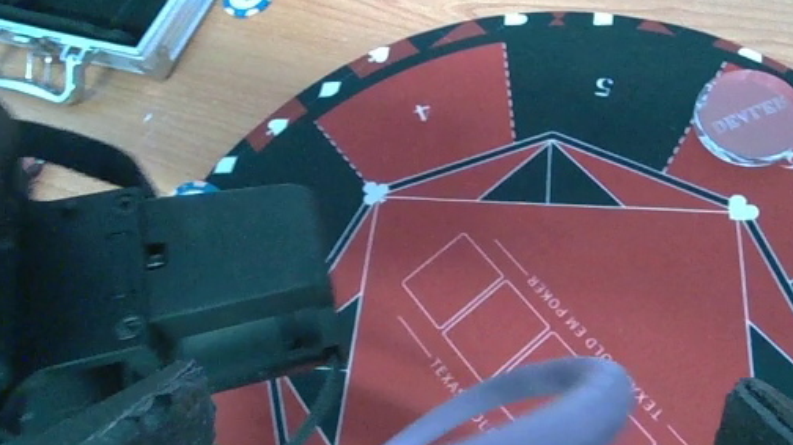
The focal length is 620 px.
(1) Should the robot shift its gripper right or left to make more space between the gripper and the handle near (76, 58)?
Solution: Right.
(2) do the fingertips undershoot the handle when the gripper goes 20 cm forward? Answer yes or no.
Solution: Yes.
